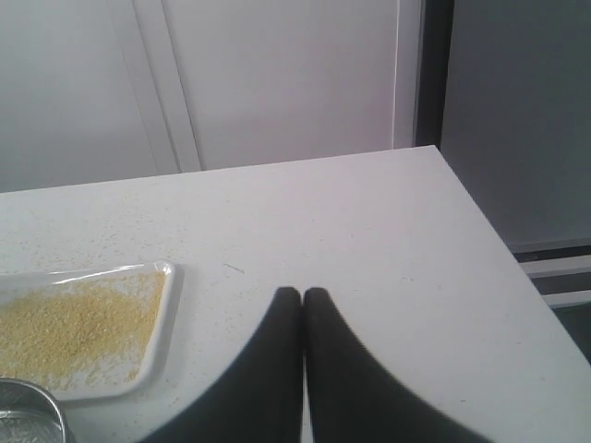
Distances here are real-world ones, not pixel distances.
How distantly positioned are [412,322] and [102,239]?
1.454 feet

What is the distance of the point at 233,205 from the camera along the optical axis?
70.8 centimetres

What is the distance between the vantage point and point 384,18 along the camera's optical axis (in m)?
0.883

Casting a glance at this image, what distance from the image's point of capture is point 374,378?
7.5cm

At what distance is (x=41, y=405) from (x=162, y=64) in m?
0.673

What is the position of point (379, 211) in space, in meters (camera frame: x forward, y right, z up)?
(0.667, 0.124, -0.013)

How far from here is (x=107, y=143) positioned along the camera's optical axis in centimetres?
98.7

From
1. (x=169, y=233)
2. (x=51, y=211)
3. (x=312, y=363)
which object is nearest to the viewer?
(x=312, y=363)

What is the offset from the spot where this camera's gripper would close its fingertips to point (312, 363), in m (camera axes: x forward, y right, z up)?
(-0.037, 0.004, 0.003)

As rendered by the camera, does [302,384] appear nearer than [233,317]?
Yes

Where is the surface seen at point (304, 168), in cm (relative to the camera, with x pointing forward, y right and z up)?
(78.8, 1.7, 6.0)

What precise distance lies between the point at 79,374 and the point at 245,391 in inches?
18.40

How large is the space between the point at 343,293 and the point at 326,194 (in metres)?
0.214

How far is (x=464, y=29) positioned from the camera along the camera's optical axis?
92.0 cm

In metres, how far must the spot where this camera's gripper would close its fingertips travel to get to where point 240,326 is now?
0.405

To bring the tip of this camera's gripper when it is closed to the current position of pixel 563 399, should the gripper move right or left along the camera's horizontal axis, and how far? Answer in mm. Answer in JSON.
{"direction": "right", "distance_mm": 243}

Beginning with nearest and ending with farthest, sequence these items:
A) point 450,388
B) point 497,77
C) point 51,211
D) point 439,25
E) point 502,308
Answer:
point 450,388
point 502,308
point 51,211
point 439,25
point 497,77

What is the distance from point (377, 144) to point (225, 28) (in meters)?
0.406

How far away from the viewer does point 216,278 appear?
57.5 centimetres

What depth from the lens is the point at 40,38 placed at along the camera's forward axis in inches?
34.07

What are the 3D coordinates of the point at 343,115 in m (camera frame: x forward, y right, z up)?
(0.980, 0.106, 0.188)

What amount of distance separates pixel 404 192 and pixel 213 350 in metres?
0.380

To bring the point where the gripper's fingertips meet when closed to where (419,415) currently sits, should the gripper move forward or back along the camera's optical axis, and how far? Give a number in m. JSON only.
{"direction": "back", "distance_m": 0.056}

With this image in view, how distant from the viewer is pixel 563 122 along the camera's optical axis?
3.466ft

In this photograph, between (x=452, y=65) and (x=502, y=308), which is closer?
(x=502, y=308)

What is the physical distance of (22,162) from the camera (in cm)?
100.3

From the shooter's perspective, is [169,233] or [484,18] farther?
[484,18]
